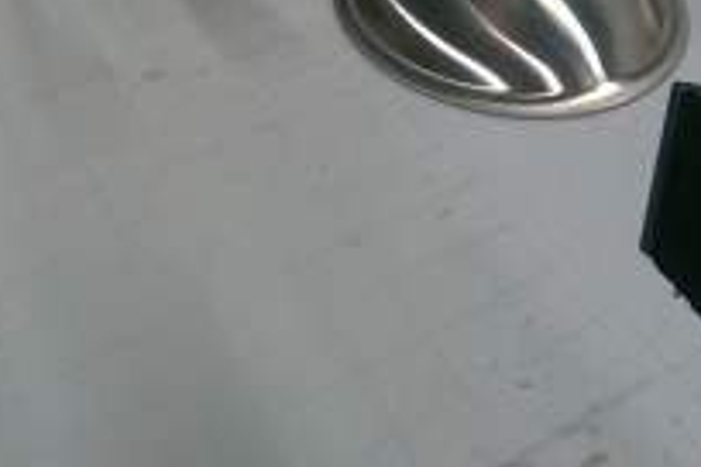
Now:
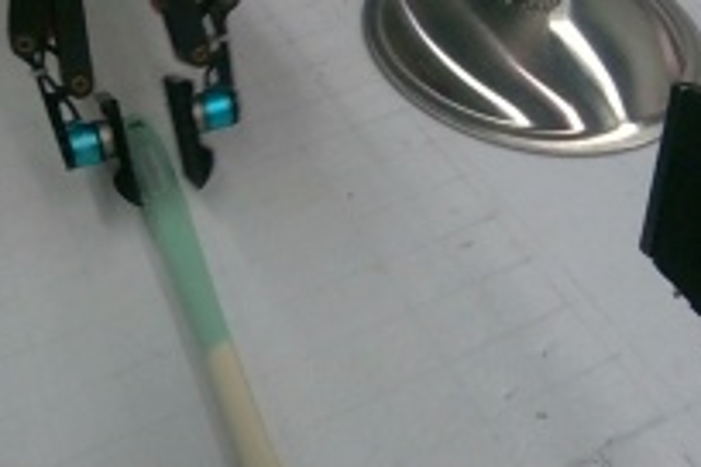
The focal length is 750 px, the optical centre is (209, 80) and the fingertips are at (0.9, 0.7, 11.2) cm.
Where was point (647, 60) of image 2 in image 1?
[625, 18]
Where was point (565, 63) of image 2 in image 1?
[541, 24]
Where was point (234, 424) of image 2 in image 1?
[210, 408]
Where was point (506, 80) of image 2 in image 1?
[481, 45]
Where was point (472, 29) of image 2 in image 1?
out of view
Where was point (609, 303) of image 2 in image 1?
[591, 266]
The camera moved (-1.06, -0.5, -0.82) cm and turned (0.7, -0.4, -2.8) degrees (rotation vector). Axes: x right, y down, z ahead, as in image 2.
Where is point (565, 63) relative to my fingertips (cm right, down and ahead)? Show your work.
Match in image 1: (541, 24)
Lens distortion: small
Corrected for the turn = (541, 24) rotated by (-0.7, 0.4, 2.8) degrees = (549, 49)
Shift in x = 549 − 565 = -16 px
Pixels from centre = 549 − 209 = 340 px
Depth = (focal length × move right − pixels from centre × move ahead) / shift = (750 × (-1.06) − 340 × (-0.82)) / (-16) = (-795 − (-278.8)) / (-16) = -516.2 / (-16) = 32.3 cm
Right of the camera = (x − centre x) × depth / focal length = (565 − 209) × 32.3 / 750 = 15.3 cm
Down from the camera = (y − centre y) × depth / focal length = (63 − 80) × 32.3 / 750 = -0.7 cm
Offset = (right, down, depth) − fingertips = (15.3, -0.7, 32.3) − (0.9, 0.7, 11.2) = (14.4, -1.4, 21.1) cm
Between the fingers? no
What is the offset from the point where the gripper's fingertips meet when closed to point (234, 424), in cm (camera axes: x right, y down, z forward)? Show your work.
Match in image 1: (210, 408)
Lens distortion: small
Corrected for the turn = (210, 408) rotated by (-0.7, 0.4, 2.8) degrees = (199, 419)
Shift in x = 199 − 234 = -35 px
Pixels from centre = 199 − 209 = -10 px
Depth = (focal length × move right − pixels from centre × move ahead) / shift = (750 × (-1.06) − (-10) × (-0.82)) / (-35) = (-795 − 8.2) / (-35) = -803.2 / (-35) = 22.9 cm
Right of the camera = (x − centre x) × depth / focal length = (234 − 209) × 22.9 / 750 = 0.8 cm
Down from the camera = (y − centre y) × depth / focal length = (424 − 80) × 22.9 / 750 = 10.5 cm
Offset = (right, down, depth) − fingertips = (0.8, 10.5, 22.9) − (0.9, 0.7, 11.2) = (-0.1, 9.8, 11.7) cm
Between the fingers? no
